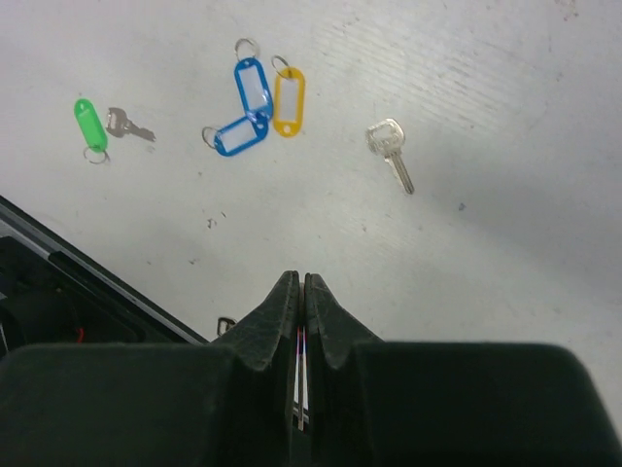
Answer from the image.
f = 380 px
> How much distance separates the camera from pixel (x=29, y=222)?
Depth: 40.1 cm.
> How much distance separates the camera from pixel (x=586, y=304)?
Depth: 24.7 cm.
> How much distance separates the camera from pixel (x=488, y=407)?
Depth: 3.0 cm.
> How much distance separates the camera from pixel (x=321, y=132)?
Depth: 27.7 cm.
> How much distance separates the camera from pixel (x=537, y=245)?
Depth: 24.8 cm.
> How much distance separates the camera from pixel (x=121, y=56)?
Depth: 31.6 cm.
